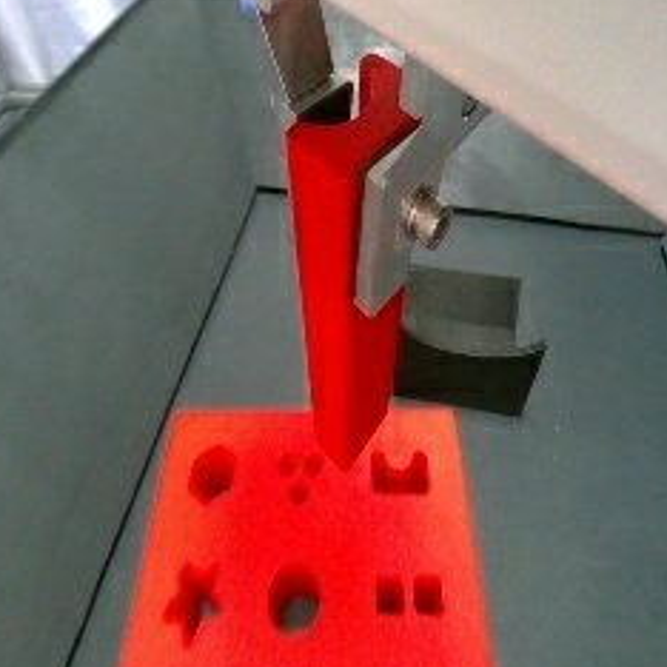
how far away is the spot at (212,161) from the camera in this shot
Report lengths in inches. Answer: 21.6 inches
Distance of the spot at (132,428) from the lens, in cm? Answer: 38.9 centimetres
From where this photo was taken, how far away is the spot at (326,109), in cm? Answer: 12.9 centimetres
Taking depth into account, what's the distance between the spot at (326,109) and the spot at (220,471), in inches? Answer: 11.1 inches
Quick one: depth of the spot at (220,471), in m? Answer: 0.360 metres
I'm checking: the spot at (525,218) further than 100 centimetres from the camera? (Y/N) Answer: N
